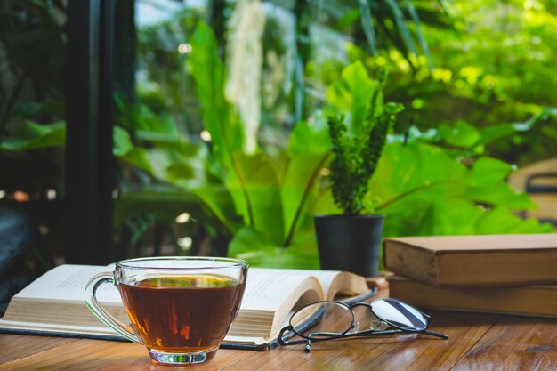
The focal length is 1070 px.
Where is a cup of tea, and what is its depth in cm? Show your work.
Pixel: (174, 304)
Edge pixels: (87, 302), (238, 304)
Span in the image = √((238 − 87)² + (304 − 302)²) = 151 px
Actual span ≈ 10.5 cm
Distance from the camera = focal length × actual span / span in the image = 1070 × 10.5 / 151 = 74.4 cm
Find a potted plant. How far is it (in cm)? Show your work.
Pixel: (351, 189)
Edge pixels: (343, 269), (380, 71)
Span in the image = √((380 − 343)² + (269 − 71)²) = 201 px
Actual span ≈ 21.3 cm
Distance from the camera = focal length × actual span / span in the image = 1070 × 21.3 / 201 = 113.4 cm
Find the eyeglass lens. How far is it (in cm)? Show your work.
Pixel: (328, 322)
Edge pixels: (290, 323), (369, 310)
Span in the image = √((369 − 290)² + (323 − 310)²) = 80 px
Actual span ≈ 6.9 cm
Distance from the camera = focal length × actual span / span in the image = 1070 × 6.9 / 80 = 92.3 cm
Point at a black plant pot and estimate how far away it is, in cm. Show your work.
Pixel: (350, 242)
Edge pixels: (316, 231), (378, 252)
Span in the image = √((378 − 316)² + (252 − 231)²) = 65 px
Actual span ≈ 6.9 cm
Distance from the camera = focal length × actual span / span in the image = 1070 × 6.9 / 65 = 113.6 cm
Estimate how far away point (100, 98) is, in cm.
138.4
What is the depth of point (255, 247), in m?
1.336
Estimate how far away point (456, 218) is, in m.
1.336
